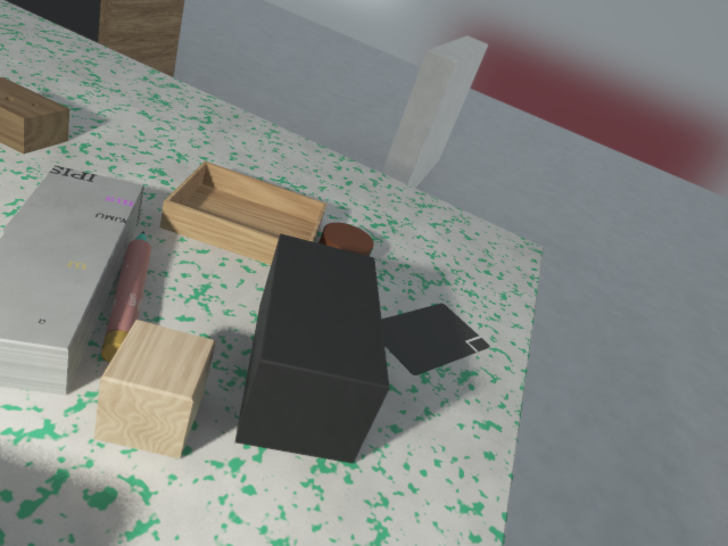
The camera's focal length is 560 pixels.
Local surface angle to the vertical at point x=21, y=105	90 degrees
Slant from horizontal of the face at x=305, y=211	90 degrees
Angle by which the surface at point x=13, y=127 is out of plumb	0 degrees
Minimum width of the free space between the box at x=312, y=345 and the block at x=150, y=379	0.02 metres
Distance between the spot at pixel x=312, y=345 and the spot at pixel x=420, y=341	0.15 metres
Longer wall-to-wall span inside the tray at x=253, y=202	0.10 metres
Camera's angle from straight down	59 degrees
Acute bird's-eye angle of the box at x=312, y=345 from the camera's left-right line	87 degrees
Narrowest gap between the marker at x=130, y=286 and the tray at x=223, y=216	0.02 metres
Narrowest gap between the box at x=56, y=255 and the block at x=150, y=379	0.02 metres
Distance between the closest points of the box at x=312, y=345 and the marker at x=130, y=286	0.06 metres
